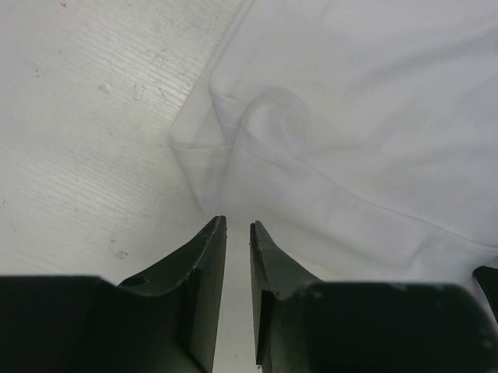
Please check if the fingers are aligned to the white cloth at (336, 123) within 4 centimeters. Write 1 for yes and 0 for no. 0
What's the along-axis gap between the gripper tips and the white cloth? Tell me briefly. Roughly 11.8 centimeters ahead of the tips.
